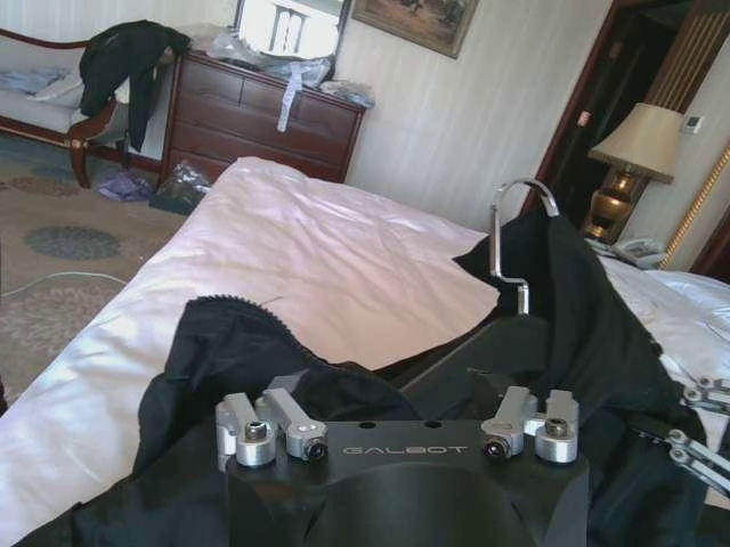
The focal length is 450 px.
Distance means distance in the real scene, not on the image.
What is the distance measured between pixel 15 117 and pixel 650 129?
10.921 ft

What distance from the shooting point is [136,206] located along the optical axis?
255.5cm

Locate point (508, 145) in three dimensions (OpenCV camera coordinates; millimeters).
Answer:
(1130, -1080, 3595)

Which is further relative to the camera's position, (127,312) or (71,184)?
(71,184)

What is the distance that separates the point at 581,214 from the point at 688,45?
1406 millimetres

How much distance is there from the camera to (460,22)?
10.440 feet

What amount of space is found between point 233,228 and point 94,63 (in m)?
2.167

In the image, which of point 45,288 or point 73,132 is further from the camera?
point 73,132

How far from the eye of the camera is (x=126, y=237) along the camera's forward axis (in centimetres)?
216.7

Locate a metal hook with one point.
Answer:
[496, 242]

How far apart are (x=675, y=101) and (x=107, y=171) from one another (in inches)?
135.95

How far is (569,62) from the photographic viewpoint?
3.399 m

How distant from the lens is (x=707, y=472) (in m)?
0.313

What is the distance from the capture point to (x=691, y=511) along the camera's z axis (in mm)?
326

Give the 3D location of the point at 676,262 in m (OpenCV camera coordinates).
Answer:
(1.563, -0.086, 2.251)

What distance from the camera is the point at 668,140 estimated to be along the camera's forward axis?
87.74 inches

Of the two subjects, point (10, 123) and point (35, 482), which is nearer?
point (35, 482)

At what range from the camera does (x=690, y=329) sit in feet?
3.386
